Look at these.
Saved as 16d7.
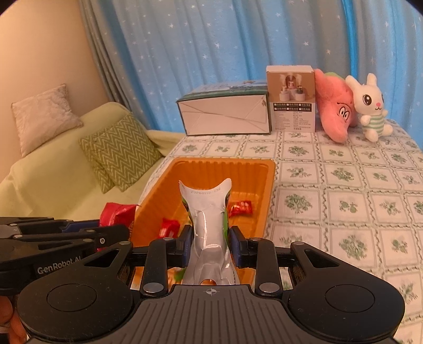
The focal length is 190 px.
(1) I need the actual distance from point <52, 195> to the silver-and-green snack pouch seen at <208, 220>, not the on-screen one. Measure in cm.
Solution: around 124.2 cm
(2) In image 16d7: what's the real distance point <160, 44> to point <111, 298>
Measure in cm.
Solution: around 121.2 cm
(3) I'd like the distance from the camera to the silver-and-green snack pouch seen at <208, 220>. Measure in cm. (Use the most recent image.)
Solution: around 13.8 cm
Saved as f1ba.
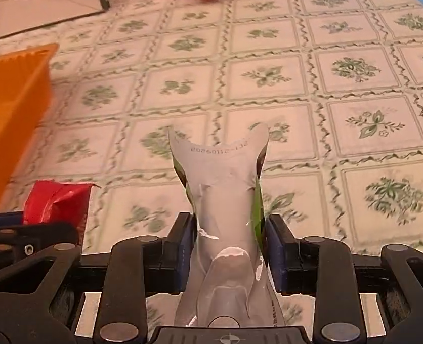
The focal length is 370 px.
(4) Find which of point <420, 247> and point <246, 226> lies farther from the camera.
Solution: point <420, 247>
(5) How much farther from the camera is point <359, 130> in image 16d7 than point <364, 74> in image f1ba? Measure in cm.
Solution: 9.7 cm
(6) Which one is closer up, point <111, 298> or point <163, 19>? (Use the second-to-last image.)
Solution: point <111, 298>
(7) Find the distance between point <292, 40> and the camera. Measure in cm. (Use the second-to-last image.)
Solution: around 58.0 cm
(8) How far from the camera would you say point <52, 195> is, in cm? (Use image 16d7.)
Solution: around 91.9 cm
